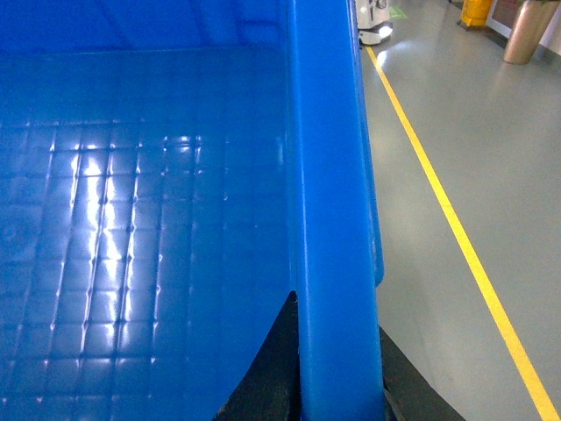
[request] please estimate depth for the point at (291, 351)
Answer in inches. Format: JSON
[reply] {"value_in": 2.8}
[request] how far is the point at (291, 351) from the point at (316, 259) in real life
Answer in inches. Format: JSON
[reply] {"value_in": 0.7}
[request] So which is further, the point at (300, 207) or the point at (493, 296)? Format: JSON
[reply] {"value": "point at (493, 296)"}
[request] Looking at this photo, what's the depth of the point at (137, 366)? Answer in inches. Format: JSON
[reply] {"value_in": 8.5}
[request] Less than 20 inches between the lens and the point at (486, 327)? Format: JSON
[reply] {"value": false}
